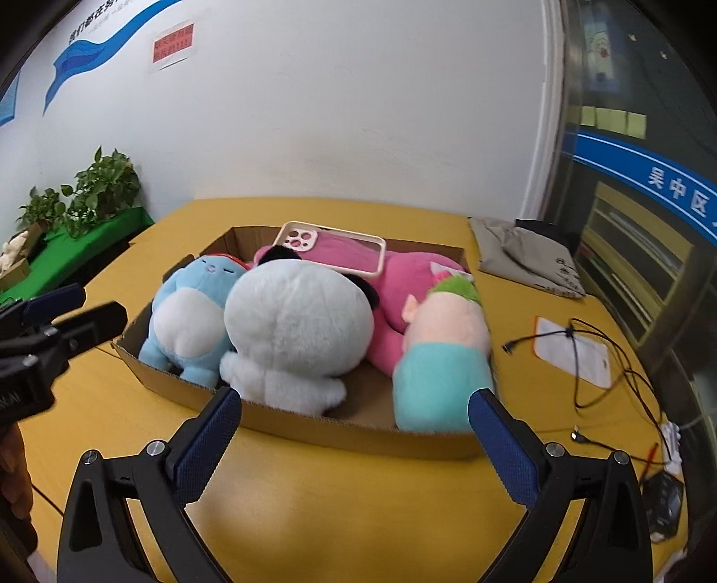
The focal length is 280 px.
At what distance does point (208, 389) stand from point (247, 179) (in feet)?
2.995

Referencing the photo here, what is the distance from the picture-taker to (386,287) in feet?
1.158

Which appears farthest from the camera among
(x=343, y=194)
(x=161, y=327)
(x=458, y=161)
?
(x=343, y=194)

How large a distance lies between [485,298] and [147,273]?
0.750 meters

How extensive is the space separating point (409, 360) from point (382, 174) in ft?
2.519

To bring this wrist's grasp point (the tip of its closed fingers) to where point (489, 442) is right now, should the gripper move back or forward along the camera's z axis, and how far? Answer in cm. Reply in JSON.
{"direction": "back", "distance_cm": 4.4}

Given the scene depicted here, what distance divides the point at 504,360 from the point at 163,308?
48.2 centimetres

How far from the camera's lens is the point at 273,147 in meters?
0.810

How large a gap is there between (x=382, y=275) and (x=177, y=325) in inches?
10.41

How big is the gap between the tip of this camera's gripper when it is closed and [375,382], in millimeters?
214

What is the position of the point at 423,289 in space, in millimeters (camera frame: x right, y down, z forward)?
(87, -25, 341)

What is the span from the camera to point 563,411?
11.63 inches

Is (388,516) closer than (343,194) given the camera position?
Yes

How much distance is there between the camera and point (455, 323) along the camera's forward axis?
26.1 centimetres

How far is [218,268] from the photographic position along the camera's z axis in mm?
319

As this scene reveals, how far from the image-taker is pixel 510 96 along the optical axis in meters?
0.579

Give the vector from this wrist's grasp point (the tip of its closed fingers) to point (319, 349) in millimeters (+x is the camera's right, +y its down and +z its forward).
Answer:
(-33, -1, 116)

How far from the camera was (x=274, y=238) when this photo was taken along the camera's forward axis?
0.503 meters

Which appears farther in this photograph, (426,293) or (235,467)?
(426,293)

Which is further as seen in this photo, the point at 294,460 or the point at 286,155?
the point at 286,155

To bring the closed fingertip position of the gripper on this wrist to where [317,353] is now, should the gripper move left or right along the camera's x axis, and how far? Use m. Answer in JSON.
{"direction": "left", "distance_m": 0.034}

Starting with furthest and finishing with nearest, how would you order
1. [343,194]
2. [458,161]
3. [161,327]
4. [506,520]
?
[343,194] > [458,161] > [161,327] > [506,520]

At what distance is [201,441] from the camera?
7.3cm

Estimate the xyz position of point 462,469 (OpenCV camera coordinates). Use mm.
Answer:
(118, 176, 249)

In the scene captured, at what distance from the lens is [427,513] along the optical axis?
0.214 m

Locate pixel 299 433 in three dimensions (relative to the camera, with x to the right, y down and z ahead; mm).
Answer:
(-56, 126, 255)

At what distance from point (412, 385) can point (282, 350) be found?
0.120m
